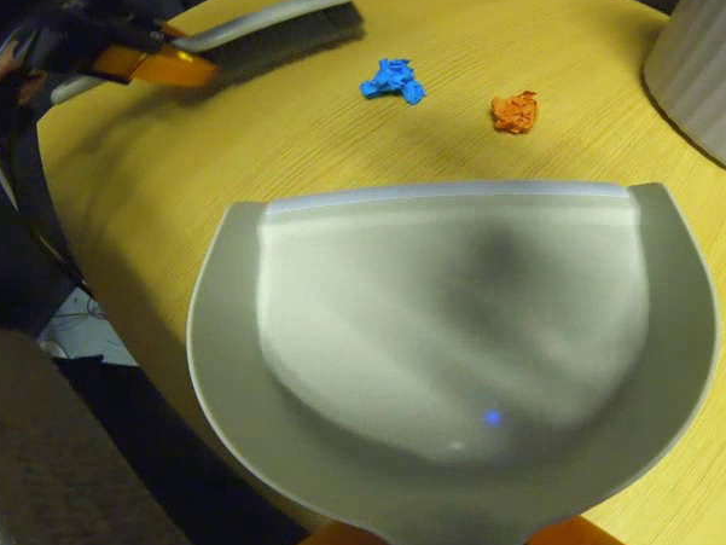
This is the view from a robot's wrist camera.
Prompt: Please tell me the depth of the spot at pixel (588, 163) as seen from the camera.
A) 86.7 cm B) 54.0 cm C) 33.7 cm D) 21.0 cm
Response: D

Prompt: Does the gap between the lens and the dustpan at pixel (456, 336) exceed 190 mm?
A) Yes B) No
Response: B

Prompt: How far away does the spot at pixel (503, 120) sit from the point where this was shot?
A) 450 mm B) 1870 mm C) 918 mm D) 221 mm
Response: D

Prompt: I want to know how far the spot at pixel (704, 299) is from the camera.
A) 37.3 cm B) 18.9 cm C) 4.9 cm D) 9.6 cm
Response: D

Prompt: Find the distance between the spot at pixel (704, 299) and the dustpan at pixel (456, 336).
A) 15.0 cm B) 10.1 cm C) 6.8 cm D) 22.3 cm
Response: B

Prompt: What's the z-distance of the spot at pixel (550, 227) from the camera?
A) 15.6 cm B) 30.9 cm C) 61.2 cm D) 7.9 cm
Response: A

